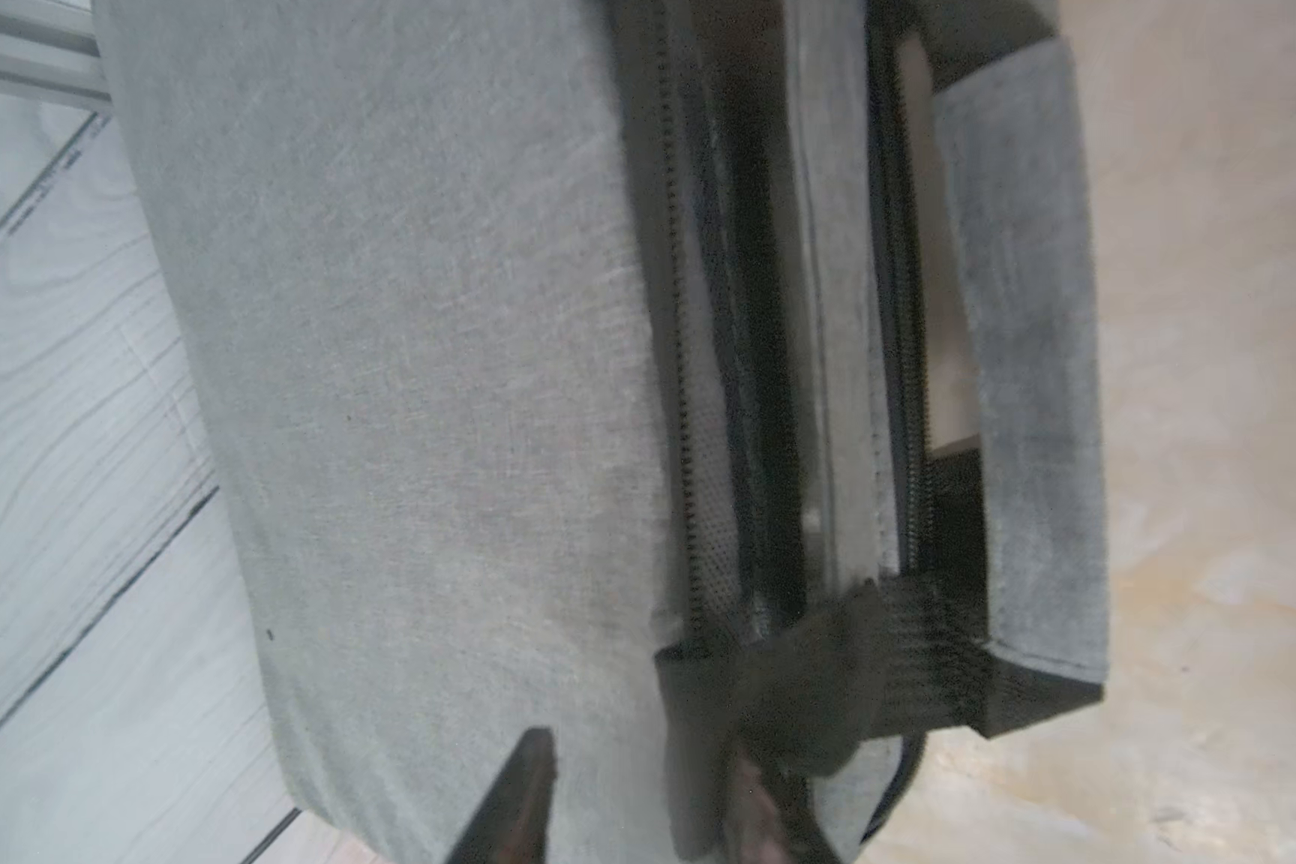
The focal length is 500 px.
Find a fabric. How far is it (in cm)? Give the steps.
Pixel: (1008, 121)
Edges: (1000, 60), (1064, 676)
Apparent size = √((1064 - 1000)² + (676 - 60)²) = 619 px
Physical size ≈ 10.6 cm
Depth = focal length × physical size / apparent size = 500 × 10.6 / 619 = 8.6 cm
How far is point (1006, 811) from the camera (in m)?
0.143
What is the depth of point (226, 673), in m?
0.296
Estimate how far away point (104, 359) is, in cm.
25.6
